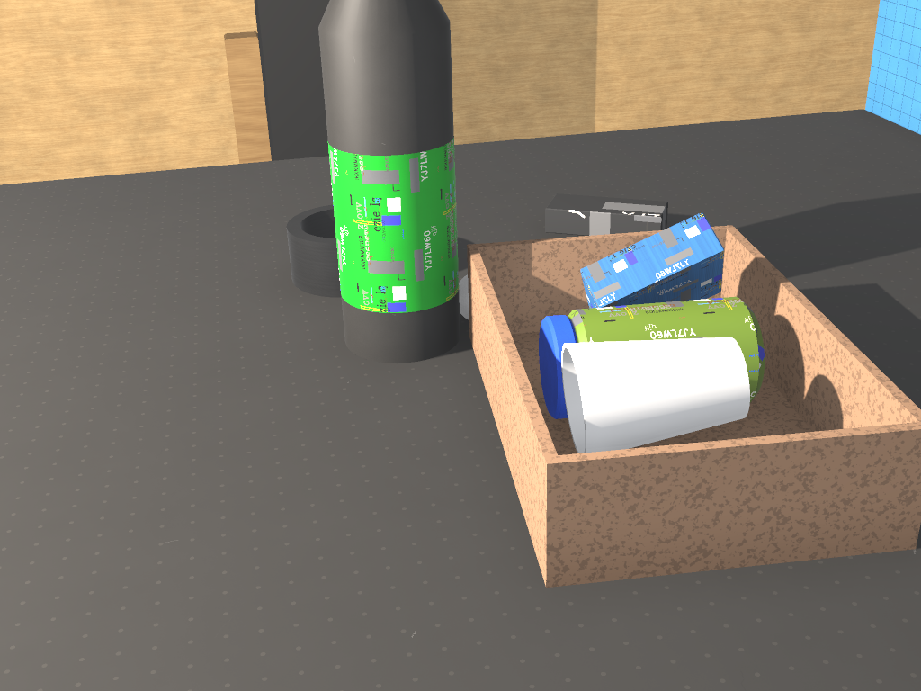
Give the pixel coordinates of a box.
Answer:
(659, 268)

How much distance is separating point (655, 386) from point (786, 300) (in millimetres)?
156

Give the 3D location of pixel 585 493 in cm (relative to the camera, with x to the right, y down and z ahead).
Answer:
(6.2, 7.3, 53.9)

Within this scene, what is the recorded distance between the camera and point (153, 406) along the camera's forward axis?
74.7 centimetres

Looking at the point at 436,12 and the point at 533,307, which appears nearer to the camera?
the point at 436,12

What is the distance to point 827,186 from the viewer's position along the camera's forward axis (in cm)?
112.1

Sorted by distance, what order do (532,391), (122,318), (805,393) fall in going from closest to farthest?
1. (532,391)
2. (805,393)
3. (122,318)

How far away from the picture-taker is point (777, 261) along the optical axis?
0.946 metres

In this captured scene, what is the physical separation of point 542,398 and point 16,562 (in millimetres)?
339

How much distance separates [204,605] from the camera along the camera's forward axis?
21.95 inches

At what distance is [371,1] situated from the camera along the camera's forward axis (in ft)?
2.270

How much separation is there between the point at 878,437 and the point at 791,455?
0.148 ft

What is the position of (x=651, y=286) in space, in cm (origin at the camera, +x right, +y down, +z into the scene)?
(12.2, -3.8, 69.6)

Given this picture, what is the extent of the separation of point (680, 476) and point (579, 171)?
699mm

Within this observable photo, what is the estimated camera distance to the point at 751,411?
71.0 cm

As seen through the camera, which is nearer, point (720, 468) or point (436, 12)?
point (720, 468)

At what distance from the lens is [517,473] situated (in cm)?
63.2

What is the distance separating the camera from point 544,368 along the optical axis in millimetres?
709
